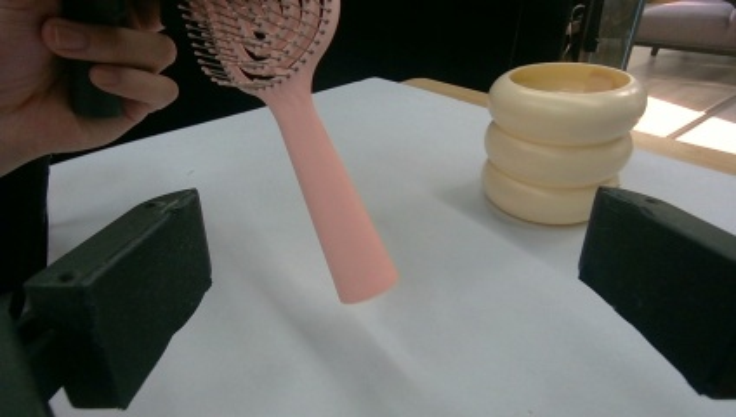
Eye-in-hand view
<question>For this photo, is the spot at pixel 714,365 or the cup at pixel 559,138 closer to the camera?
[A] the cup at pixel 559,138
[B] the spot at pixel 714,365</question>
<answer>B</answer>
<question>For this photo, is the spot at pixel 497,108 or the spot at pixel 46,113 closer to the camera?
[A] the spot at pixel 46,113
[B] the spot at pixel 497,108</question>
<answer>A</answer>
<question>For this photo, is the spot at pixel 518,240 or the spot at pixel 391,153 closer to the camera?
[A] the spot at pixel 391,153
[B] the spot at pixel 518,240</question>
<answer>B</answer>
